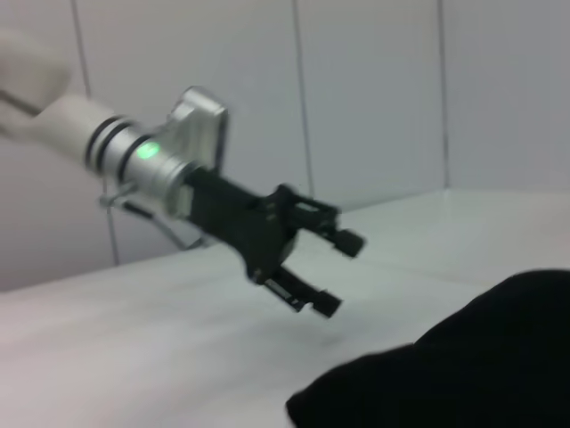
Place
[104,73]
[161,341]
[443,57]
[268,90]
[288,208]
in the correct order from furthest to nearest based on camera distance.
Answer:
1. [443,57]
2. [268,90]
3. [104,73]
4. [161,341]
5. [288,208]

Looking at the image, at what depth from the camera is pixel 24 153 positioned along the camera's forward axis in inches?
32.52

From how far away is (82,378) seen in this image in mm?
444

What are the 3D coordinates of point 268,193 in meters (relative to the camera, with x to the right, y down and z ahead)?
(-0.041, -0.043, 1.030)

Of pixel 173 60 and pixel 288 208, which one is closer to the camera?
pixel 288 208

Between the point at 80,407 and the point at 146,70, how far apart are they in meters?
0.64

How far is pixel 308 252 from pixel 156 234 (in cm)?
29.9

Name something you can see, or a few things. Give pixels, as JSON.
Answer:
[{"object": "shirt", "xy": [463, 366]}]

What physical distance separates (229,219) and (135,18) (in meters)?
0.59

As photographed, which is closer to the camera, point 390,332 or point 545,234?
point 390,332

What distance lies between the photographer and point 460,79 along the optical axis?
3.854 feet

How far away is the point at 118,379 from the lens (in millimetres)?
434

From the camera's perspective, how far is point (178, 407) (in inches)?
14.98

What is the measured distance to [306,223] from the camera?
0.42m

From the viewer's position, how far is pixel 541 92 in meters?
1.05

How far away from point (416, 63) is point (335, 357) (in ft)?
2.91

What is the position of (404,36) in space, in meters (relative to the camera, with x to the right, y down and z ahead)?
(0.241, -0.378, 1.145)

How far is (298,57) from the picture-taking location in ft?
3.38
